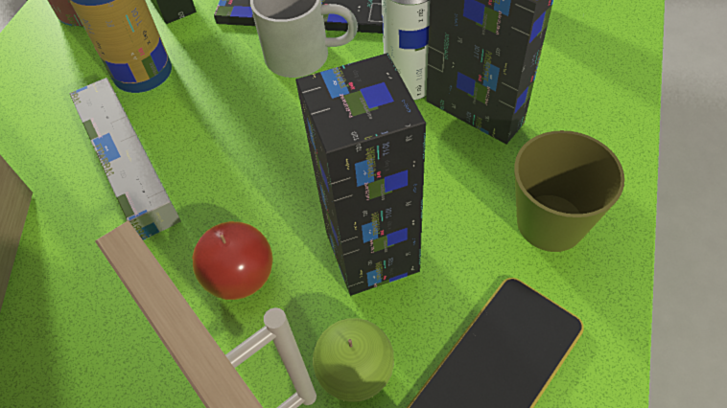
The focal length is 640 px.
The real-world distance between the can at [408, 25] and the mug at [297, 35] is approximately 131 millimetres.
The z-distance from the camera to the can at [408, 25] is 590 millimetres.
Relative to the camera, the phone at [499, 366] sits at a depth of 507 millimetres.
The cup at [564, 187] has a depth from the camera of 587 millimetres.
